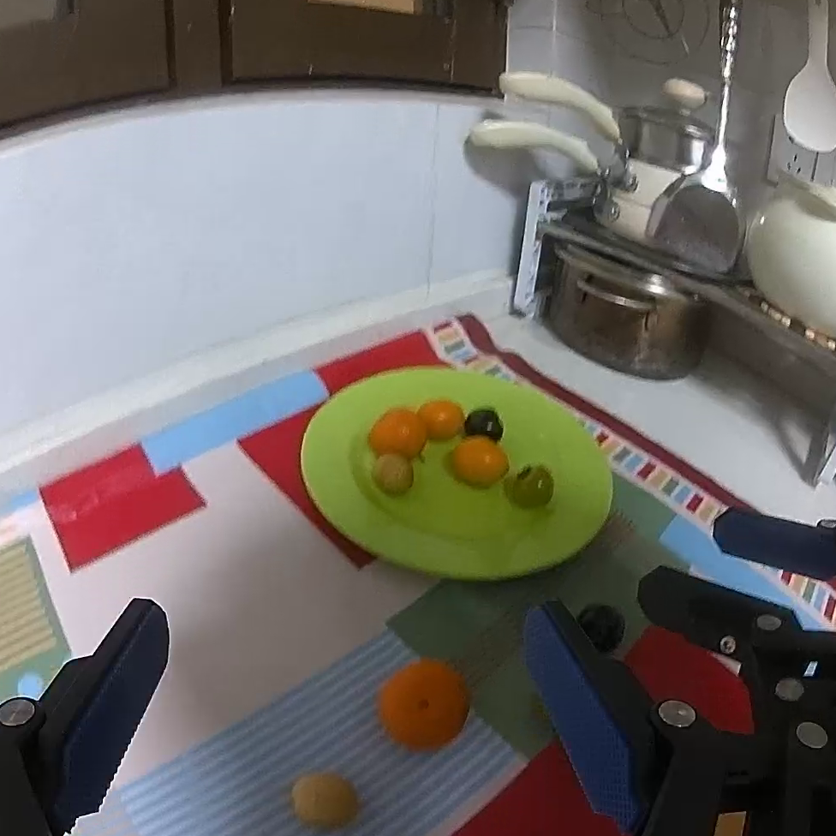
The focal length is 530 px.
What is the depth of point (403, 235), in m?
0.445
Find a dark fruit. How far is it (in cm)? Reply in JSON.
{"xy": [482, 423], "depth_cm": 37.2}
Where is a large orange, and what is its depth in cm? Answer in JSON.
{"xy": [426, 701], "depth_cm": 20.7}
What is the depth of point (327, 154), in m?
0.354
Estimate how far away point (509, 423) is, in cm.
39.8
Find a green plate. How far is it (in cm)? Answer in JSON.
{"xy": [444, 528], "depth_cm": 32.2}
